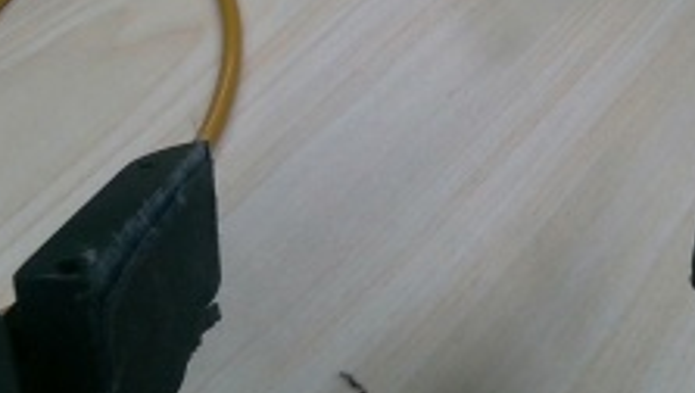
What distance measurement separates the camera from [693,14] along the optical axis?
0.604 ft

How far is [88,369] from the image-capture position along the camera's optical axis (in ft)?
0.230

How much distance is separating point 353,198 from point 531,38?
6.9 centimetres

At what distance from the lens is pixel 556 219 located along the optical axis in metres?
0.157

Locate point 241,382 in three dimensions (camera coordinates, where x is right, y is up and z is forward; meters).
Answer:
(-0.021, -0.038, 0.144)

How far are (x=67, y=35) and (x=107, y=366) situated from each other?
0.144 metres

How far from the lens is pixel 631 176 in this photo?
16.1 centimetres

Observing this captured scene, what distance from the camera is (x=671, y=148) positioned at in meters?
0.164

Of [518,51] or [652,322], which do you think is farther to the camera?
[518,51]

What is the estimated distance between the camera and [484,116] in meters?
0.171

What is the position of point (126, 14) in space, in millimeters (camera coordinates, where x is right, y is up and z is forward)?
(-62, 52, 192)

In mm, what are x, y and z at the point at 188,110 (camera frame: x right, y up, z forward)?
(-40, 22, 176)

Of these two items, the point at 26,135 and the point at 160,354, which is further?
the point at 26,135

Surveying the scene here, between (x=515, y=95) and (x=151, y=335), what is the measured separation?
12.3 cm

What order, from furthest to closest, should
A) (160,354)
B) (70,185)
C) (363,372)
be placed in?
(70,185)
(363,372)
(160,354)

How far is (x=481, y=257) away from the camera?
0.154 metres

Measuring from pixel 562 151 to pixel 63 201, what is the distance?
0.397 feet

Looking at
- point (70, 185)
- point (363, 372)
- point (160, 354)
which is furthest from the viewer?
point (70, 185)

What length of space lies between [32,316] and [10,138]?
0.396ft

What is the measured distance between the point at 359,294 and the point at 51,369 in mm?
87

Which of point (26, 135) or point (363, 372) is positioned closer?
point (363, 372)

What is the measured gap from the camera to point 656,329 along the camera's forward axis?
144 millimetres

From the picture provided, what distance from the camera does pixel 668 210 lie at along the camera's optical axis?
0.157 metres
